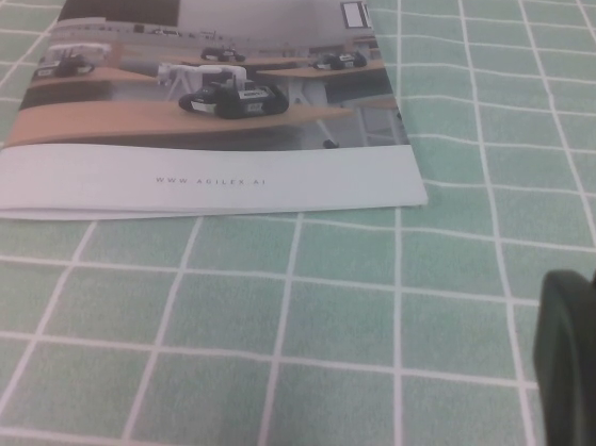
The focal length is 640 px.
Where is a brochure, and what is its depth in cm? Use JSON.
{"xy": [195, 89], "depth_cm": 38.1}
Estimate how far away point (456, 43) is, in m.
0.445
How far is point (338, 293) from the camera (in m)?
0.277
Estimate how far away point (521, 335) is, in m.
0.265
